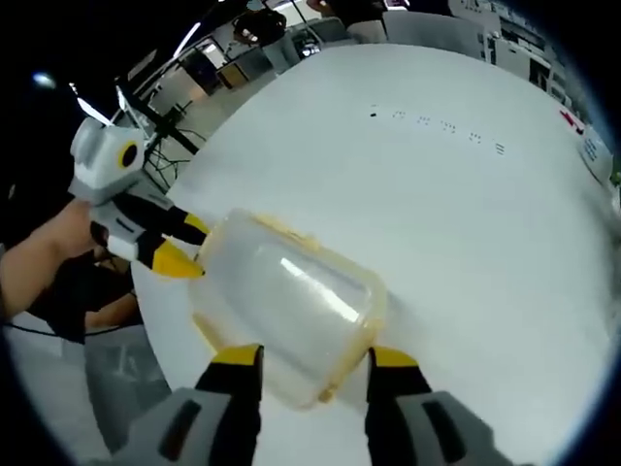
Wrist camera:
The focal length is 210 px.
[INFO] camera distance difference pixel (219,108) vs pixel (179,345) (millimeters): 2579
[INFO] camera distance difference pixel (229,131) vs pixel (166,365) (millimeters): 211
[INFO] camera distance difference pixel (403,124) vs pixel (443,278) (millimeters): 81
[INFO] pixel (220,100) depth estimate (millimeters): 3123
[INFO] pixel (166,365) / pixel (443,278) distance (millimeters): 438
